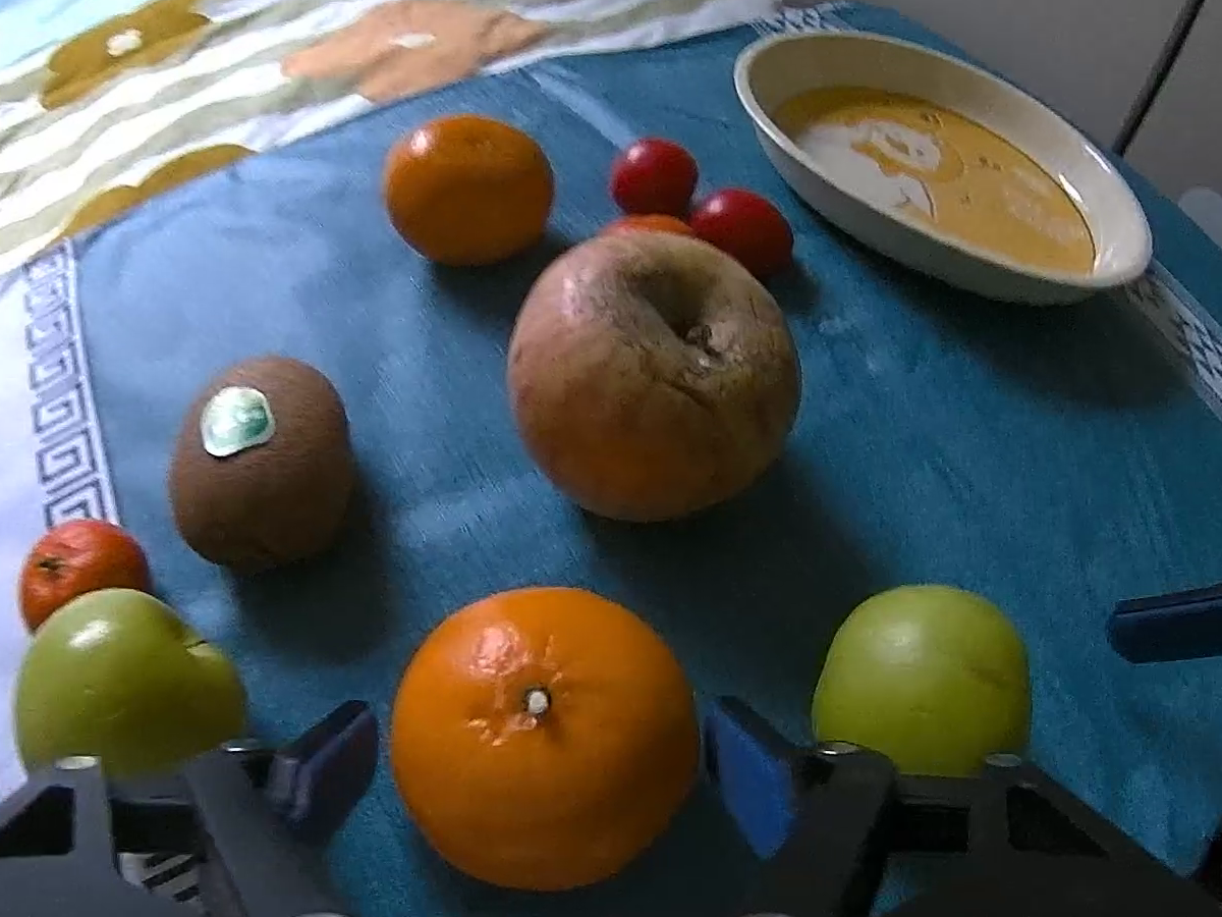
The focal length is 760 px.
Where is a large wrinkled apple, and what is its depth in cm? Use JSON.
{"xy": [650, 367], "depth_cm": 15.3}
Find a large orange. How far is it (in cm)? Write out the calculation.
Position in the image: (543, 716)
Endpoints: (391, 739), (699, 739)
Span in the image = 699 - 391 = 308 px
Real span ≈ 5.6 cm
Depth = focal length * real span / span in the image = 760 * 5.6 / 308 = 13.8 cm
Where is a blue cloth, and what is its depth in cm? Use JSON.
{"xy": [1035, 459], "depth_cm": 21.2}
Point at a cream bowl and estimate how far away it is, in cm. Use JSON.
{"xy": [780, 67], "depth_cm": 29.5}
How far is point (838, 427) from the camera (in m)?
0.217
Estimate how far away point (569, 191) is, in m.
0.275
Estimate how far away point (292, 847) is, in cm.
7.8
